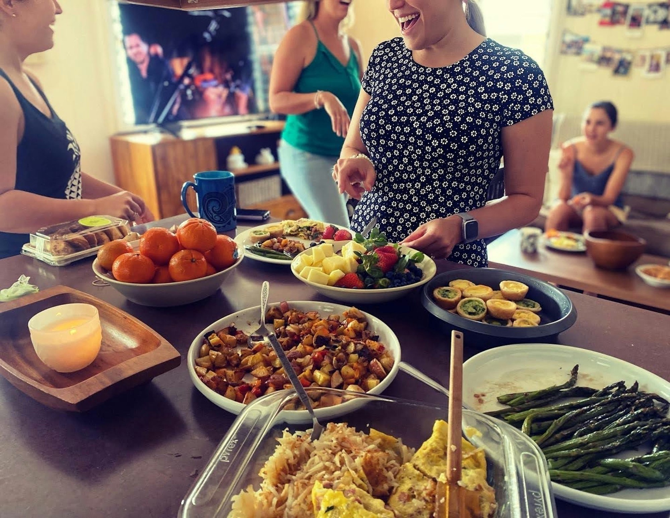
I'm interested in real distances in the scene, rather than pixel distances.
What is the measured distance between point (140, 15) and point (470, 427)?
13.1 feet

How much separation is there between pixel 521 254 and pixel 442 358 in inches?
90.2

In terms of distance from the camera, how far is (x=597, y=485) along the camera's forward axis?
2.03ft

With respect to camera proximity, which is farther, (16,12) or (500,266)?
(500,266)

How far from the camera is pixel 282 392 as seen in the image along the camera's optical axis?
2.20 ft

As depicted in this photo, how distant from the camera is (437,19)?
1.35 metres

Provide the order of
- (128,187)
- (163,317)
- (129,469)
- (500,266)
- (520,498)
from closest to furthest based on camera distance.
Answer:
(520,498) → (129,469) → (163,317) → (500,266) → (128,187)

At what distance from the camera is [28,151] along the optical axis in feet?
5.36

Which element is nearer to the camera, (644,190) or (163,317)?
(163,317)

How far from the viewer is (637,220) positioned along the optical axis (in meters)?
4.00

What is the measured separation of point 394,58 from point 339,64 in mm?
940

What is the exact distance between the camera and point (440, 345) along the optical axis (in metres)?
0.96

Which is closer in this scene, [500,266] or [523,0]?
[500,266]

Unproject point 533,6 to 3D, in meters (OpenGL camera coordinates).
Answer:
(1.84, 2.34, -4.70)

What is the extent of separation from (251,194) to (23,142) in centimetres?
281

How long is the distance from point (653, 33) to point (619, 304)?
425 cm

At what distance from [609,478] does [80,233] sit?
4.35 ft

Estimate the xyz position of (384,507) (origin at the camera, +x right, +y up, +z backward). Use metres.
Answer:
(0.05, -0.27, -0.56)

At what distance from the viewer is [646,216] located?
4.12m

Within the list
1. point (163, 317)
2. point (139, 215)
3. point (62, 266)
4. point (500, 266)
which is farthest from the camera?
point (500, 266)

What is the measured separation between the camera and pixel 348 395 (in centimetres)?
68

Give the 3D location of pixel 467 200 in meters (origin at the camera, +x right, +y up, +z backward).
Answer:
(0.40, 0.17, -1.52)

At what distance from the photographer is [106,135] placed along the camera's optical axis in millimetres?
3832
